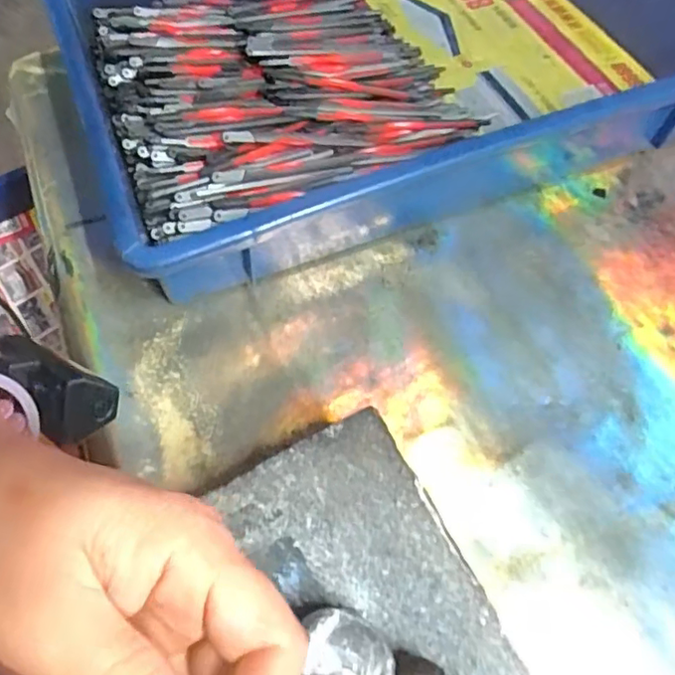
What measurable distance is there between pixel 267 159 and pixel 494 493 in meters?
0.227

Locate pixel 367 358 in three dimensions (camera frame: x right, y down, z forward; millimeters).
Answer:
(16, 11, 355)

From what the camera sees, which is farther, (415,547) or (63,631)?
(415,547)

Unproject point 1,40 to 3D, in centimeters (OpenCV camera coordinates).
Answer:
(-82.7, -73.0, 133.9)

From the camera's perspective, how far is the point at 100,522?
16.0cm

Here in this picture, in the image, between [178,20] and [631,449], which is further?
[178,20]

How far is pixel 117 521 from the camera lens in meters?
0.161

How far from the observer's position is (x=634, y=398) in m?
0.352

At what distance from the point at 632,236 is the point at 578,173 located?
0.058 m

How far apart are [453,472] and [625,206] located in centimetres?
22.2

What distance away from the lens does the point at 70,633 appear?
0.480 feet

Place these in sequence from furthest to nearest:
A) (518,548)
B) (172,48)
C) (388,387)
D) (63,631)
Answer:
1. (172,48)
2. (388,387)
3. (518,548)
4. (63,631)

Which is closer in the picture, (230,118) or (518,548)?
(518,548)

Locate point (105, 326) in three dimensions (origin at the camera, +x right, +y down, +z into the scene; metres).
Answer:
(-0.143, -0.007, 0.355)

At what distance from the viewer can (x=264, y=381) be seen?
13.63 inches

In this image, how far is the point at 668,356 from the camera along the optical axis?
0.367m

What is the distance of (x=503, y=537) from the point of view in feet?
1.033

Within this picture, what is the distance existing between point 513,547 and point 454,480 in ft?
0.131

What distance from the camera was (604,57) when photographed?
478 mm

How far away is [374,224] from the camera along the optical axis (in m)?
0.388

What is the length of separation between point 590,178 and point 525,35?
5.93 inches

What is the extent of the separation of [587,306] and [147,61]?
1.072ft

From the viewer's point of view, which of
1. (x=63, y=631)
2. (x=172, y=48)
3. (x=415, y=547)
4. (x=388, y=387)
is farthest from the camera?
(x=172, y=48)
